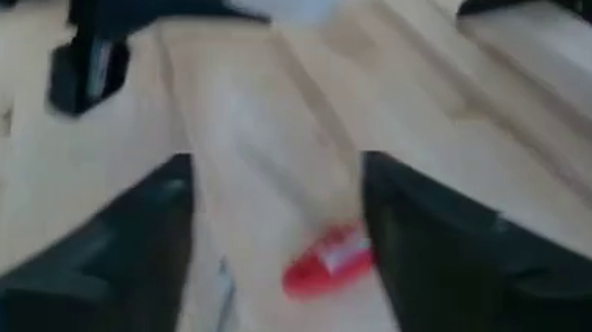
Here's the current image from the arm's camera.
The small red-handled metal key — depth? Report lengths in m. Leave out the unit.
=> 0.260
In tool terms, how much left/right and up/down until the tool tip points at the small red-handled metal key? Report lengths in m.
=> right by 0.040 and down by 0.115
